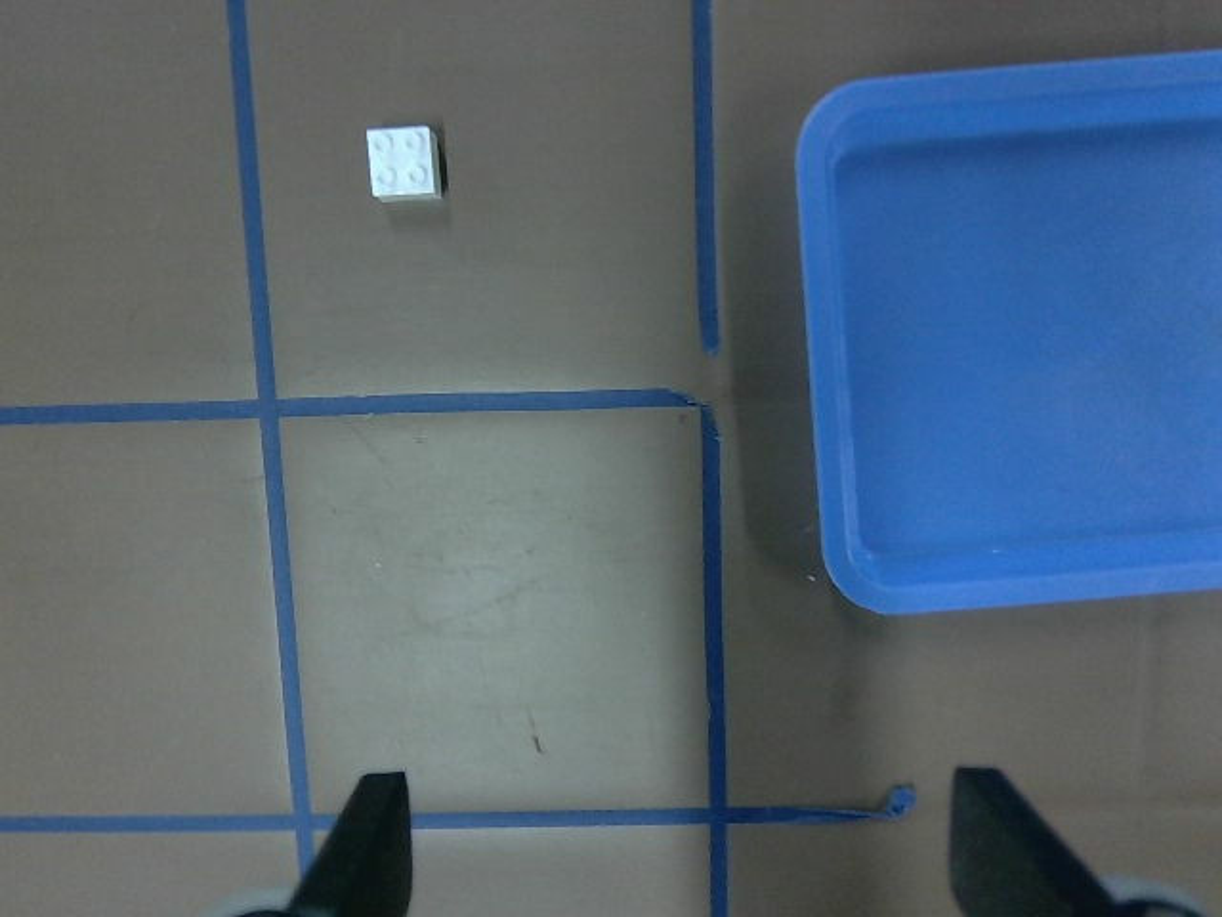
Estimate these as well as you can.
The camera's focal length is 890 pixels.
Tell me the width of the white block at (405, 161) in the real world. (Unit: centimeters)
3.4

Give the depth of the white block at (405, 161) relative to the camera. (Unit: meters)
0.451

